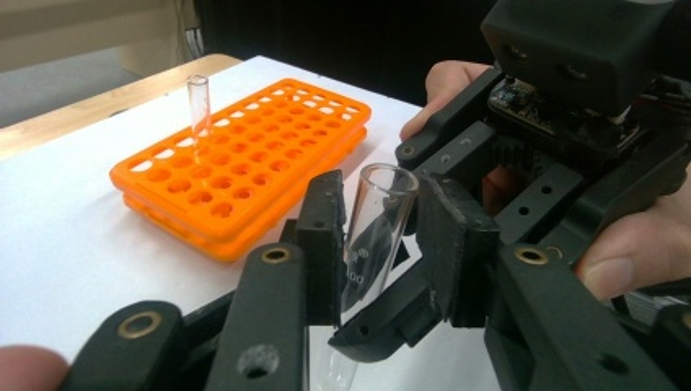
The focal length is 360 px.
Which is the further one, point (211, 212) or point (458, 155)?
point (211, 212)

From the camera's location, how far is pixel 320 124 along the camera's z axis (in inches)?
14.29

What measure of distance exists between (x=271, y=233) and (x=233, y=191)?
5.4cm

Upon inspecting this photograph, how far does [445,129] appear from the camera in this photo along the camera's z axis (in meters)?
0.14

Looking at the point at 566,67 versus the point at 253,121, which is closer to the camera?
the point at 566,67

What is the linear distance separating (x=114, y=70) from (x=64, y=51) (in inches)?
27.32

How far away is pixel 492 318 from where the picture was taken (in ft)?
0.24

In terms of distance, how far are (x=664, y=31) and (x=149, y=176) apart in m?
0.30

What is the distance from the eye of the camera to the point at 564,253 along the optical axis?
0.318ft

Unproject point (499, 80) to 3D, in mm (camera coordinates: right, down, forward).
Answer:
(60, -45, 137)

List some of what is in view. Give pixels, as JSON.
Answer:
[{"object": "clear glass test tube", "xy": [372, 233]}]

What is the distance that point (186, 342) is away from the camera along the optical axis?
0.212ft

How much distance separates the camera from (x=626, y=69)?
0.267 feet

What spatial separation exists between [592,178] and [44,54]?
1761 mm

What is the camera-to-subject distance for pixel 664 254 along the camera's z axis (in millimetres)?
102

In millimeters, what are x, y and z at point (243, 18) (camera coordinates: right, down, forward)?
(-388, -678, 1347)

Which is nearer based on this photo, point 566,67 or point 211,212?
point 566,67

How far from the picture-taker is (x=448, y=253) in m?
0.08
